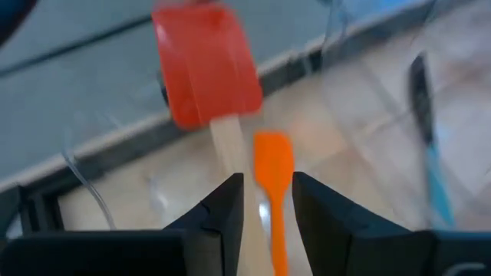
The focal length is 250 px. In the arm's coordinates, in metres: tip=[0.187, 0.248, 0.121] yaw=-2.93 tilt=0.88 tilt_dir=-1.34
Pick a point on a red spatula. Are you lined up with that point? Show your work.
Red spatula: pixel (203, 64)
Spot straight below the gripper: (265, 215)
Error right in the image ~ -0.038 m
Error up in the image ~ 0.083 m
Image right, in the arm's axes = (cos(yaw), sin(yaw)) = (cos(-2.93), sin(-2.93)) = (-0.978, -0.210)
Image up, in the arm's axes = (-sin(yaw), cos(yaw)) = (0.210, -0.978)
Move = error right * image right + error up * image up = -0.038 * (-0.978, -0.210) + 0.083 * (0.210, -0.978) = (0.055, -0.073) m
Goal = tip + move = (0.187, 0.248) + (0.055, -0.073) = (0.242, 0.175) m
Distance to move = sqrt(0.055**2 + (-0.073)**2) = 0.091 m
Lined up (within 0.02 m)? 0.091 >= 0.02, so no
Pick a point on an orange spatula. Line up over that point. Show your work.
Orange spatula: pixel (272, 164)
Spot straight below the gripper: (265, 215)
Error right in the image ~ 0.011 m
Error up in the image ~ 0.060 m
Image right, in the arm's axes = (cos(yaw), sin(yaw)) = (cos(-2.93), sin(-2.93)) = (-0.978, -0.210)
Image up, in the arm's axes = (-sin(yaw), cos(yaw)) = (0.210, -0.978)
Move = error right * image right + error up * image up = 0.011 * (-0.978, -0.210) + 0.060 * (0.210, -0.978) = (0.002, -0.061) m
Goal = tip + move = (0.187, 0.248) + (0.002, -0.061) = (0.189, 0.187) m
Distance to move = sqrt(0.002**2 + (-0.061)**2) = 0.061 m
Lined up before the move (within 0.02 m)? 0.061 >= 0.02, so no
